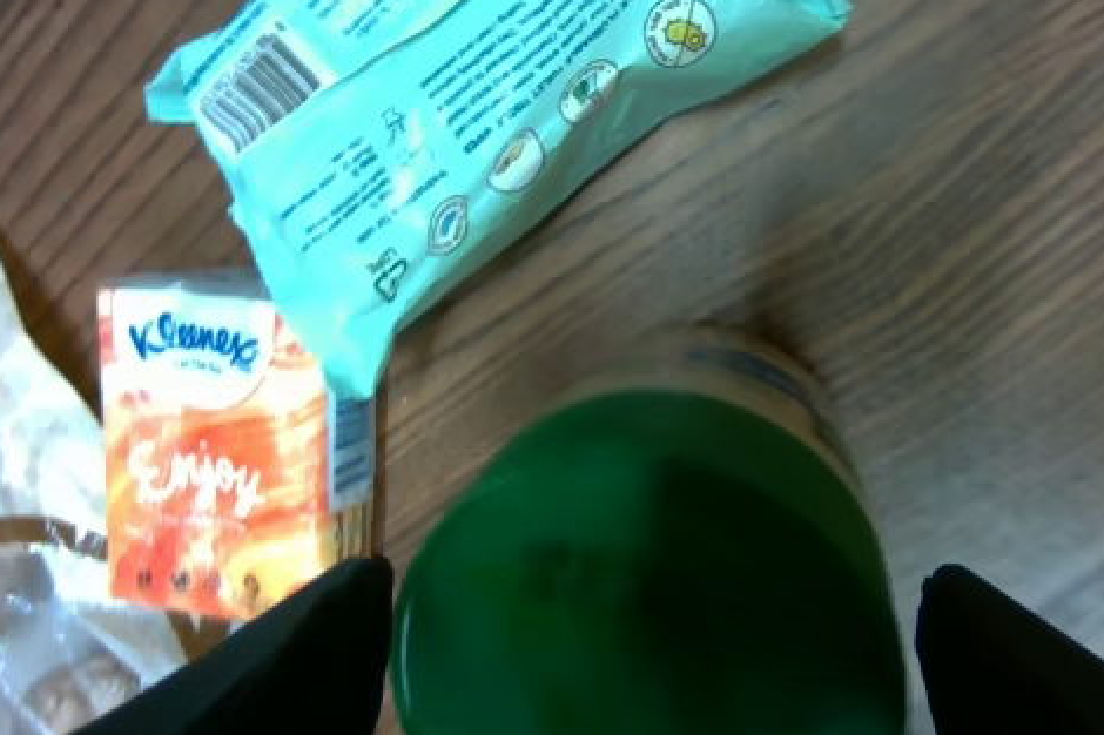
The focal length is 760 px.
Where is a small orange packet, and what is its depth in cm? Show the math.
Pixel: (238, 444)
Edges: (106, 451), (372, 439)
Apparent size = sqrt((372 - 106)**2 + (451 - 439)**2) = 266 px
True size ~ 5.6 cm
Distance = focal length * true size / apparent size = 760 * 5.6 / 266 = 16.0 cm
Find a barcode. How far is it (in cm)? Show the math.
Pixel: (259, 92)
Edges: (234, 70), (282, 118)
Apparent size = sqrt((282 - 234)**2 + (118 - 70)**2) = 68 px
True size ~ 1.4 cm
Distance = focal length * true size / apparent size = 760 * 1.4 / 68 = 15.6 cm
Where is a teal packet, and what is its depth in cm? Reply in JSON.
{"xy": [478, 38], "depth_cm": 14.2}
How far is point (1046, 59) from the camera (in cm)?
15.3
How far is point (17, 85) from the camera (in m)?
0.18
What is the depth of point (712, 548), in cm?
7.8
